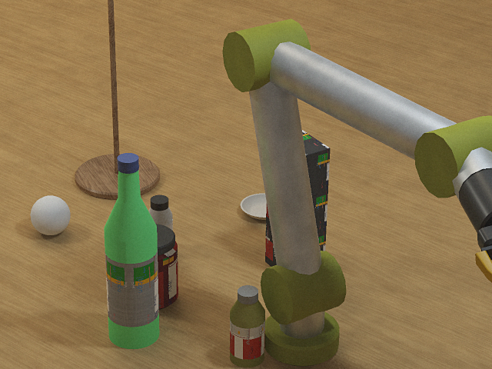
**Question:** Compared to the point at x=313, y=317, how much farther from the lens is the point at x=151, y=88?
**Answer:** 0.84 meters

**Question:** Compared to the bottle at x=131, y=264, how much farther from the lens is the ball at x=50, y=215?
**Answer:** 0.31 meters

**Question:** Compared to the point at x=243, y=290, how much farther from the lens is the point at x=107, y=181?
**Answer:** 0.49 meters

